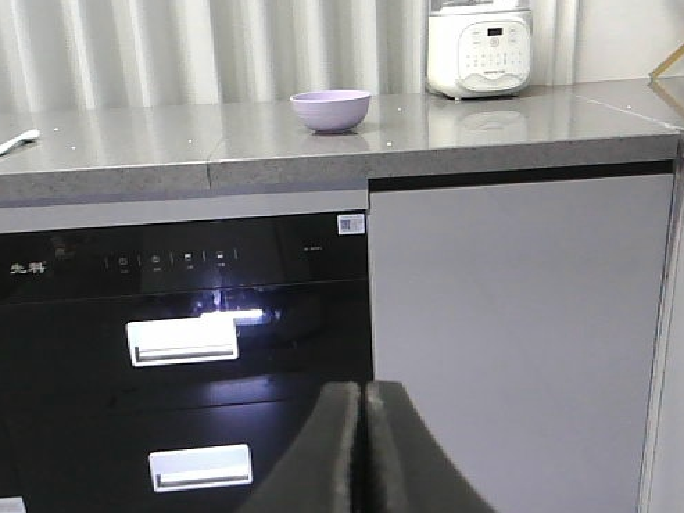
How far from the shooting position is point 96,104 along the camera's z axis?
1.578 meters

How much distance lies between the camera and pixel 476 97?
55.73 inches

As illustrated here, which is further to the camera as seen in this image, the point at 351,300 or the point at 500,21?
the point at 500,21

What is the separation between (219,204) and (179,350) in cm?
24.9

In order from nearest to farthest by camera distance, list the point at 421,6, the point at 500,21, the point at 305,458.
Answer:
the point at 305,458 < the point at 500,21 < the point at 421,6

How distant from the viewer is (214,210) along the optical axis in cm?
101.1

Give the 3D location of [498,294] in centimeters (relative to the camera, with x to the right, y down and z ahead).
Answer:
(24.6, 6.0, 107.6)

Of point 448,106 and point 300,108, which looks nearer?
point 300,108

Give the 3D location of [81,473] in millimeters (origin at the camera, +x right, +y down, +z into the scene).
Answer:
(-429, 359, 1158)

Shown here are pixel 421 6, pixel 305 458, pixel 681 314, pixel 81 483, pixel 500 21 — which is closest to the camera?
pixel 305 458

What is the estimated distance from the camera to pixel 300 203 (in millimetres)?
1013

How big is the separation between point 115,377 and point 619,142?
2.758 feet

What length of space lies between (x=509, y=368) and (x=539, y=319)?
9.6 cm

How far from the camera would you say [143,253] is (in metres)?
1.030

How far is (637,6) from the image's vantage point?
5.011 feet

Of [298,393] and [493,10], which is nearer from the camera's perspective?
[298,393]

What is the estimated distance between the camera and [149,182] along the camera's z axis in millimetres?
979

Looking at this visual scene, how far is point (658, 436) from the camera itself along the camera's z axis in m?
1.152

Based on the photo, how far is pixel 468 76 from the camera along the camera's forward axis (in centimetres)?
136.6

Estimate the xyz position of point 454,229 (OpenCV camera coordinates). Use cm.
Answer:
(16.9, -4.1, 103.3)

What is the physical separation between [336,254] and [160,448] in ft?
1.459

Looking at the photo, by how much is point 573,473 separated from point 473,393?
25.5 cm

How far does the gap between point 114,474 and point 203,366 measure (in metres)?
0.253
